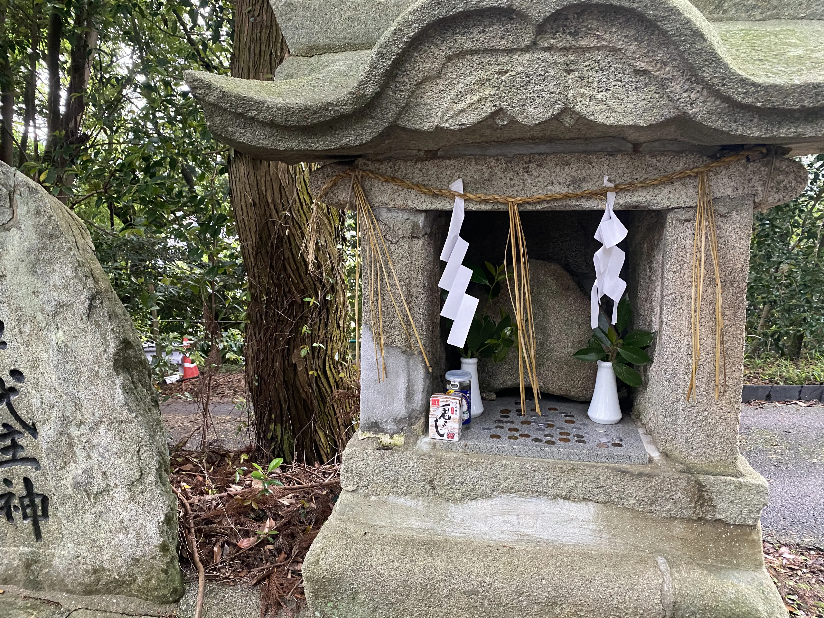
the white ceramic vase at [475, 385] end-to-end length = 11.7 centimetres
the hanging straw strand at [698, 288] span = 36.2 centimetres
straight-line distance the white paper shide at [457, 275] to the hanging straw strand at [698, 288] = 38.9 centimetres
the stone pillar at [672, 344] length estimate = 43.1 centimetres
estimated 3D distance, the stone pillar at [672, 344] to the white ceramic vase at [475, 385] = 38.3 centimetres
